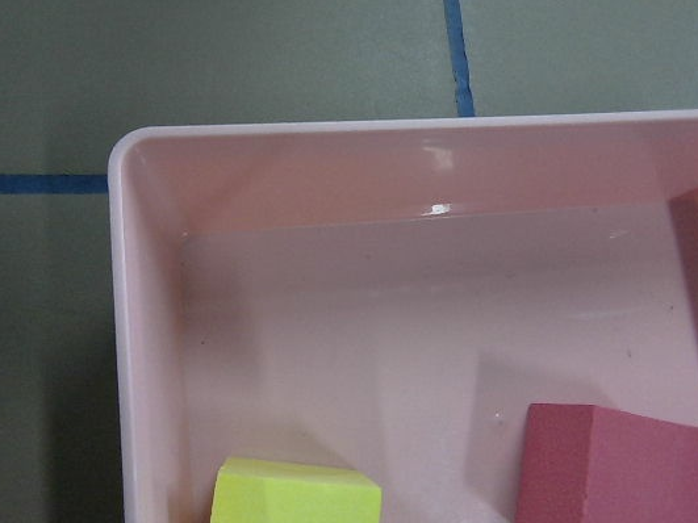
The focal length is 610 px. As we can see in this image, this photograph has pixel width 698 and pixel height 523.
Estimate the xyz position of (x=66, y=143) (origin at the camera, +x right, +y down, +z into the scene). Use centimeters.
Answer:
(-14.2, -5.9, 31.0)

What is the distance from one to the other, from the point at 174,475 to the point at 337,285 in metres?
0.120

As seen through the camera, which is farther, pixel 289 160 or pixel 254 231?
pixel 254 231

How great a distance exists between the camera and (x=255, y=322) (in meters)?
0.305

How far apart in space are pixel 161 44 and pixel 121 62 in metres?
0.023

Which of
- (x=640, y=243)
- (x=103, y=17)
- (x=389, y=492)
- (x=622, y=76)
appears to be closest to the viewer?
(x=389, y=492)

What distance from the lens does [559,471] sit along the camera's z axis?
273mm

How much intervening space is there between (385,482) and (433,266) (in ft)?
0.370

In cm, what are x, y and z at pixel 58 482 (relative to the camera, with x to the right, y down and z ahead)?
(-13.0, 9.9, 27.5)

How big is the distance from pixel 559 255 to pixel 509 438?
104 mm

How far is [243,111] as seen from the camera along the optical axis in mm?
330

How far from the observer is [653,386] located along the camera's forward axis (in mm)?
332

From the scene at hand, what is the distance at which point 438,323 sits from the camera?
1.051 feet

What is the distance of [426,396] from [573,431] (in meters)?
0.073

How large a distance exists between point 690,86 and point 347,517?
0.338 m

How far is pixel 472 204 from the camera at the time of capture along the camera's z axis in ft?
1.062

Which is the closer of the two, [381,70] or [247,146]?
[247,146]

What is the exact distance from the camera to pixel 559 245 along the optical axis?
1.122 ft

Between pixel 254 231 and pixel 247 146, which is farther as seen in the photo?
pixel 254 231

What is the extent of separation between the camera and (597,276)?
1.121 ft

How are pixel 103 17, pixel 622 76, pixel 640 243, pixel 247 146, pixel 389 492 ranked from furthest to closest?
pixel 622 76, pixel 640 243, pixel 103 17, pixel 389 492, pixel 247 146

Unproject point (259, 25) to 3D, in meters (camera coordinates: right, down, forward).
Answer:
(-0.050, -0.132, 0.343)

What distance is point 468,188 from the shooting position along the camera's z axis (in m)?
0.301
